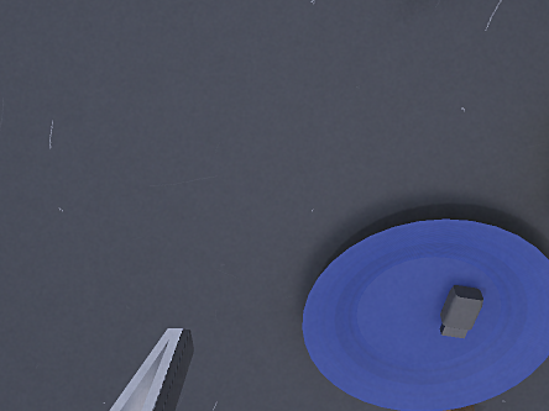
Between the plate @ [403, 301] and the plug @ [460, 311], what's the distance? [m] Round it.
0.04 m.
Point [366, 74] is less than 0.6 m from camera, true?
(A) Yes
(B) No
A
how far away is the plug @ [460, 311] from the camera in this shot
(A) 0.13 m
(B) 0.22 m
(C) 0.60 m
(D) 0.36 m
D
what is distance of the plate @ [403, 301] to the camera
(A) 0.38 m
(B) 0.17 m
A
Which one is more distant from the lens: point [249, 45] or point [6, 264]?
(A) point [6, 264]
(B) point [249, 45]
A
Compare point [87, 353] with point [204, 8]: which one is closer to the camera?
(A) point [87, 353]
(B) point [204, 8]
B
